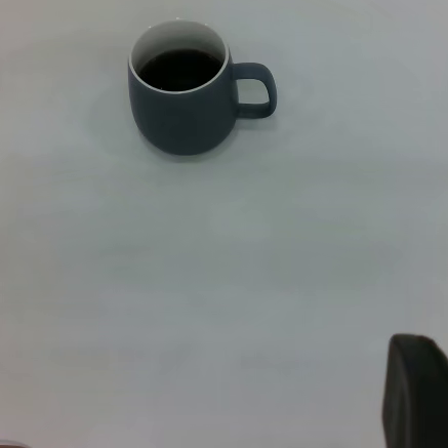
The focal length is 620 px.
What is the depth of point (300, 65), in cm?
62.5
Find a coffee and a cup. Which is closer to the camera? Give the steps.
Coffee: at (178, 69), depth ~ 56.7 cm
Cup: at (187, 109), depth ~ 51.1 cm
Compare the depths: 51.1 < 56.7
Closer to the camera: cup
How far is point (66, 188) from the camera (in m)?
0.557
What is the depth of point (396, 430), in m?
0.089
